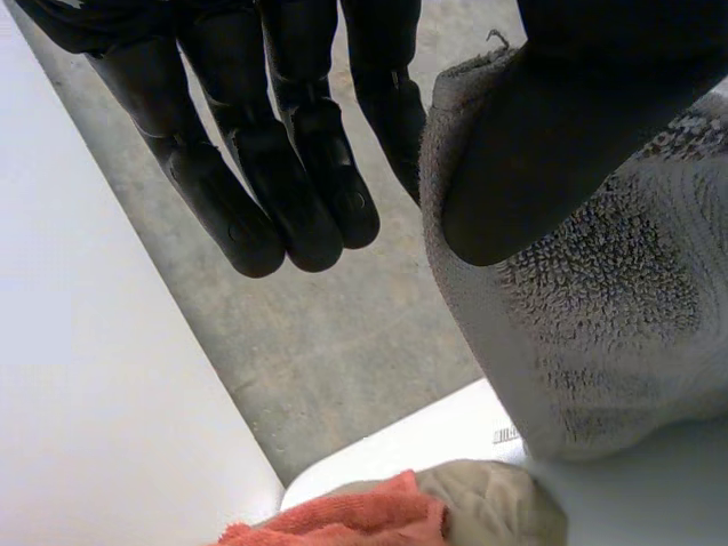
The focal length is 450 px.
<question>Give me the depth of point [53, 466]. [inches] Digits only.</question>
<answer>12.4</answer>
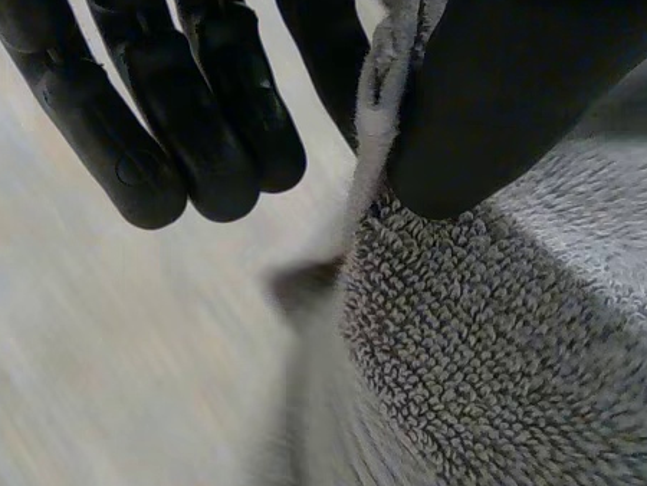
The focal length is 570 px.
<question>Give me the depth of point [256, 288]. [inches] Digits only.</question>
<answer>21.1</answer>
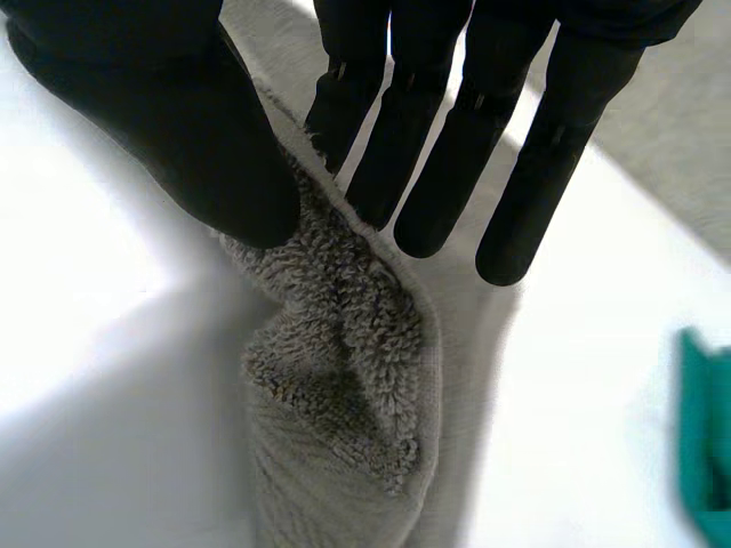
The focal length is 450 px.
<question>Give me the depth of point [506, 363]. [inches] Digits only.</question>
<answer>9.2</answer>
